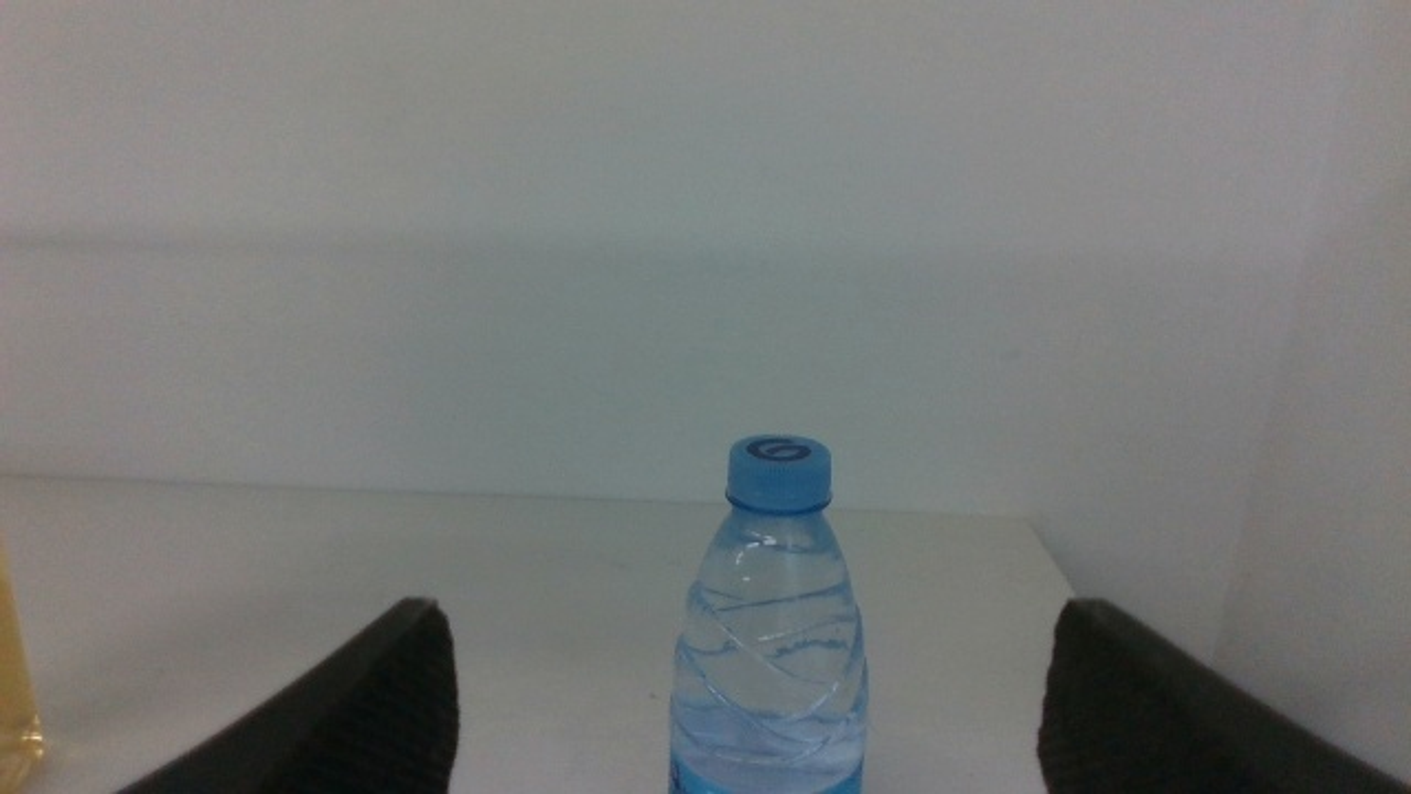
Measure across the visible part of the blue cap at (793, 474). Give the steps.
Real size ≈ 3.1 cm
Endpoints: (728, 474), (830, 474)
Size in pixels = 830 - 728 = 102 px
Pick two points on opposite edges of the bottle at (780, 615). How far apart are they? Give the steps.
Real size ≈ 5.5 cm
Endpoints: (686, 615), (858, 615)
Size in pixels = 858 - 686 = 172 px
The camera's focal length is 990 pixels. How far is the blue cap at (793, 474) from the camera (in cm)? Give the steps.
Depth = focal length × real size / size in pixels = 990 × 3.1 / 102 = 30.1 cm
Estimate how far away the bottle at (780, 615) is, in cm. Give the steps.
Depth = focal length × real size / size in pixels = 990 × 5.5 / 172 = 31.7 cm
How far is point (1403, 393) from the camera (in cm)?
49.8
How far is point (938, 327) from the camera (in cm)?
60.9
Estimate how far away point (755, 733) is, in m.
0.297
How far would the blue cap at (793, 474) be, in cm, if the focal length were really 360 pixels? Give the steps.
Depth = focal length × real size / size in pixels = 360 × 3.1 / 102 = 10.9 cm
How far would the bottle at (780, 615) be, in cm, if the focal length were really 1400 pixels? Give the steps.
Depth = focal length × real size / size in pixels = 1400 × 5.5 / 172 = 44.8 cm
